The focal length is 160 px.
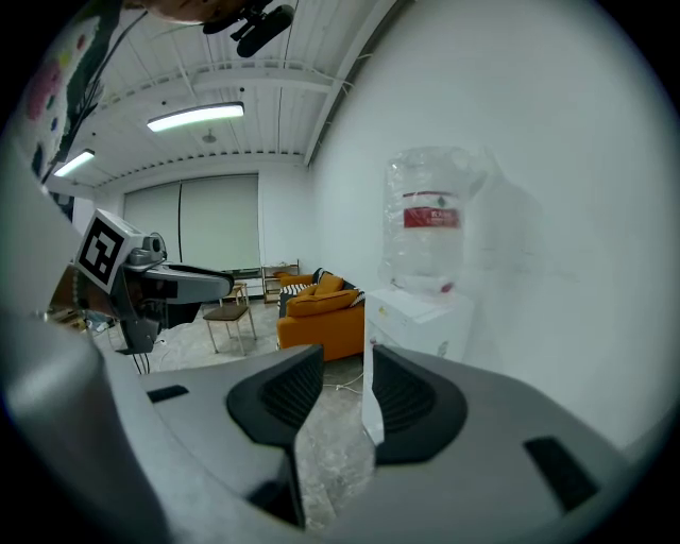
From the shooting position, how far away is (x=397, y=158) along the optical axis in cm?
44.2

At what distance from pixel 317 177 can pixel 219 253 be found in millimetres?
2324

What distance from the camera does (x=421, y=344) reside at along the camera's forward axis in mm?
371

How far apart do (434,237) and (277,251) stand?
2.916 m

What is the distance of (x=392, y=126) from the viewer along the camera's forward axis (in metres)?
0.756

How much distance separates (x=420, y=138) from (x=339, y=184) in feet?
3.690

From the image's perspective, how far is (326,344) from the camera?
1.100m

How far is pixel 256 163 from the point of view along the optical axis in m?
2.607

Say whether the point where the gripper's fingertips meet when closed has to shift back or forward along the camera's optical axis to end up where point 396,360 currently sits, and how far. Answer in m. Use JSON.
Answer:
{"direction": "back", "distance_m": 0.022}

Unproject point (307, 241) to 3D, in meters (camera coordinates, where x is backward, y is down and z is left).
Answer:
(-3.039, -0.479, 0.756)

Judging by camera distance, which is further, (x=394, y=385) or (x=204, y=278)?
(x=204, y=278)

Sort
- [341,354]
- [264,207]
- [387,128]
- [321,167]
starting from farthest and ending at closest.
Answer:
[264,207], [321,167], [341,354], [387,128]

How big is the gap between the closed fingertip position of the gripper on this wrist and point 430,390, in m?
0.067

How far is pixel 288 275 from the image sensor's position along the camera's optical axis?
110.64 inches

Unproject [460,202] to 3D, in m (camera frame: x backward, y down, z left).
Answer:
(-0.397, -0.188, -0.334)

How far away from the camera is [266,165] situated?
2685mm

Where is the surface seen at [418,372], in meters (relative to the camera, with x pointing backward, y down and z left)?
(-0.069, 0.054, -0.036)

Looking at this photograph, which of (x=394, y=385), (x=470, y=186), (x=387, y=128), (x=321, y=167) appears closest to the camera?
(x=394, y=385)

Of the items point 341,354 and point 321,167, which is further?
point 321,167

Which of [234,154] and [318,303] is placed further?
[234,154]

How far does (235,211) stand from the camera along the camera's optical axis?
8.770ft

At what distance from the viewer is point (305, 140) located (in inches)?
96.51

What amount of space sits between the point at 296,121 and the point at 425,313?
294.6cm

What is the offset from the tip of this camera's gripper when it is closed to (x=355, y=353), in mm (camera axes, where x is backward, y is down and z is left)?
(-1098, 649, -77)

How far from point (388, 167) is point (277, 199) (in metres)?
2.912

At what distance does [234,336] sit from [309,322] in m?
1.298

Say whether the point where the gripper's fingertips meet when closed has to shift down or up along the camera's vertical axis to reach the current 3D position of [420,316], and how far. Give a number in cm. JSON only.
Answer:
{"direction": "down", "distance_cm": 7.6}
